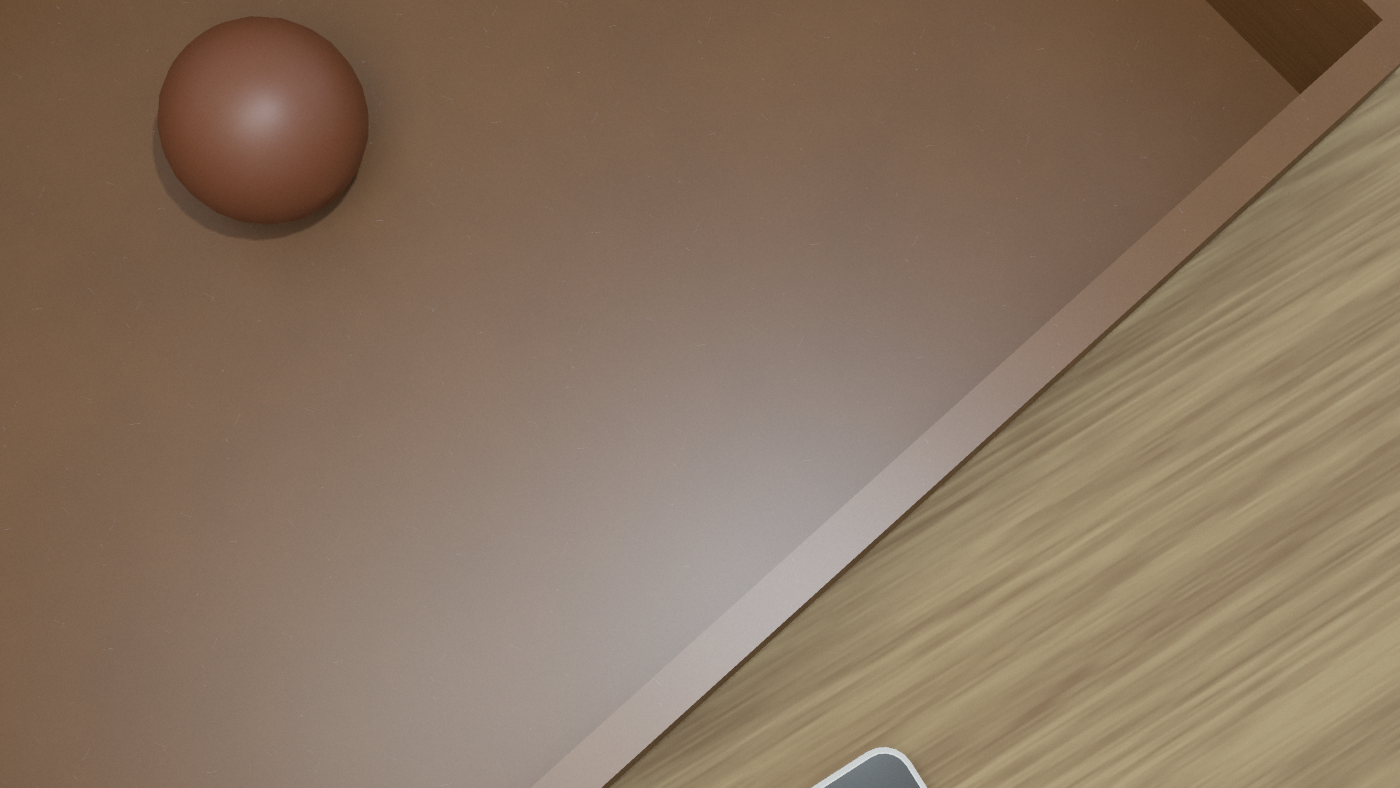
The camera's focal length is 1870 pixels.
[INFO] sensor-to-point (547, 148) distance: 25.3 inches
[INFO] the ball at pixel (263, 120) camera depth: 22.7 inches
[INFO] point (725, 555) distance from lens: 24.2 inches
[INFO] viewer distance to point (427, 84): 25.4 inches
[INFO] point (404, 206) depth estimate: 25.1 inches
